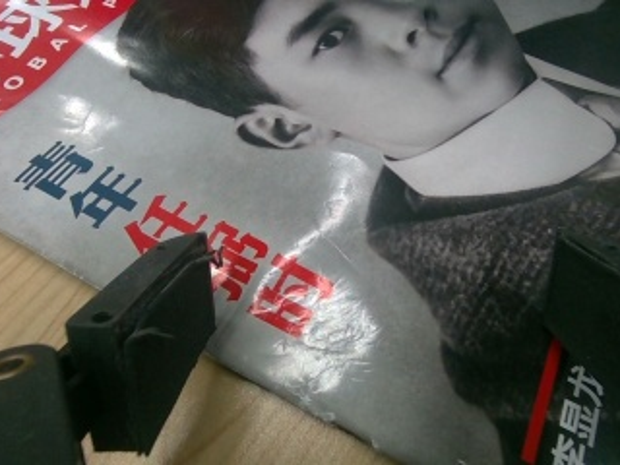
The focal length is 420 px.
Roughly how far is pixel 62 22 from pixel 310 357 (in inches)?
5.94

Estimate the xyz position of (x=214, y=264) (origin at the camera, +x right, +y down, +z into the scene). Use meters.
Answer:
(-0.024, 0.008, 0.109)

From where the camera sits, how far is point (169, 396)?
0.232 ft

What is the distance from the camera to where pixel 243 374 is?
0.097m

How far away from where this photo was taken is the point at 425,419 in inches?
3.49

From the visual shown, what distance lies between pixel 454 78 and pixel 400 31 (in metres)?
0.028

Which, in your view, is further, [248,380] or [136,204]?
[136,204]

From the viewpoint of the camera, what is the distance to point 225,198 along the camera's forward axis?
0.118 m

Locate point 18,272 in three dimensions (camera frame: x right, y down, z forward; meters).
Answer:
(-0.077, 0.011, 0.116)

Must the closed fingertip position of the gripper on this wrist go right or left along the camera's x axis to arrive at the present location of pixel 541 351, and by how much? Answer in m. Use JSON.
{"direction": "right", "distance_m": 0.037}

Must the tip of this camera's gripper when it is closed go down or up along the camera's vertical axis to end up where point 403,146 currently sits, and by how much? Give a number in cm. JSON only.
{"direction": "up", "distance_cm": 3.3}

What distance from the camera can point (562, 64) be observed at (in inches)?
5.30

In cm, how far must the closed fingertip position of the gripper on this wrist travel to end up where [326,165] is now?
3.1

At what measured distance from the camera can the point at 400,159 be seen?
121 millimetres

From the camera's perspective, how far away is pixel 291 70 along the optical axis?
5.53 inches

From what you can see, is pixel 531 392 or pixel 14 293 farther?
pixel 14 293

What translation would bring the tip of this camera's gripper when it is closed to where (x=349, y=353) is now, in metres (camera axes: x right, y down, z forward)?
(-0.007, 0.020, -0.016)

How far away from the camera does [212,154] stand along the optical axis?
4.95 inches

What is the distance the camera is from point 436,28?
0.480ft

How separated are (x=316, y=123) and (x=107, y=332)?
9.1cm

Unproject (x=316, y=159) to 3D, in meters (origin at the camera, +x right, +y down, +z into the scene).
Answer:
(0.002, -0.021, 0.123)

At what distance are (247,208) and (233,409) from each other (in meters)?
0.051

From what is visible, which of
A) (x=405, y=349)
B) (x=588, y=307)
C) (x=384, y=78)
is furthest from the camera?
(x=384, y=78)

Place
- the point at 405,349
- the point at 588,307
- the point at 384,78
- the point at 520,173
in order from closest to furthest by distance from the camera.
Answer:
the point at 588,307
the point at 405,349
the point at 520,173
the point at 384,78

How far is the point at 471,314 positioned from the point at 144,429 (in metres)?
0.073

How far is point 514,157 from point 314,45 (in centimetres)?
7.7
